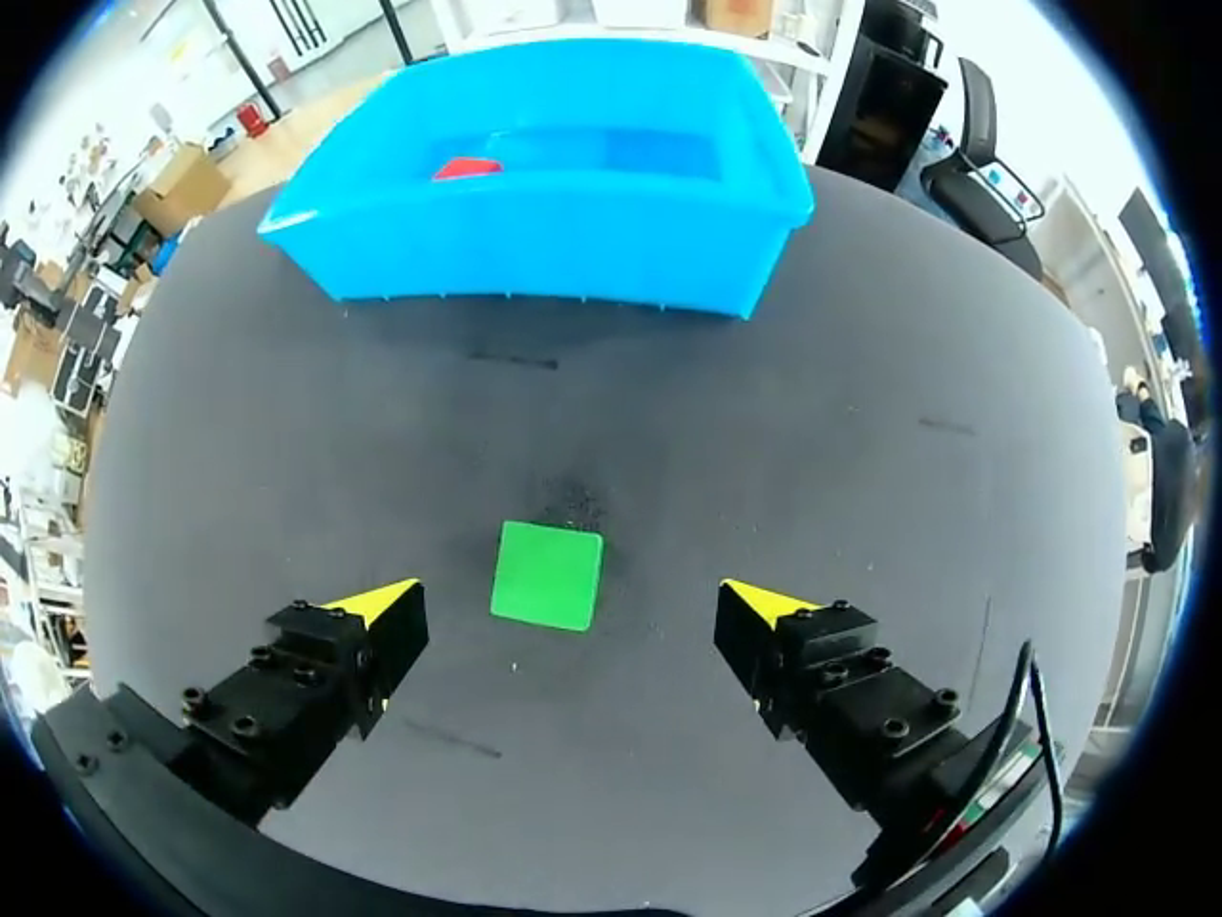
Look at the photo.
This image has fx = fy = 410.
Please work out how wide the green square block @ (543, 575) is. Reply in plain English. Maybe 2.8 centimetres.
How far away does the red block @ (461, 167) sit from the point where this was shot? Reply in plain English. Around 16.0 centimetres.
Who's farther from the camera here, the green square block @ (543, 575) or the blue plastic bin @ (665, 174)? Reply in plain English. The blue plastic bin is further.
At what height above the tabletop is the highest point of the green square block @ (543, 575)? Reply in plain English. It reaches 2.9 centimetres.
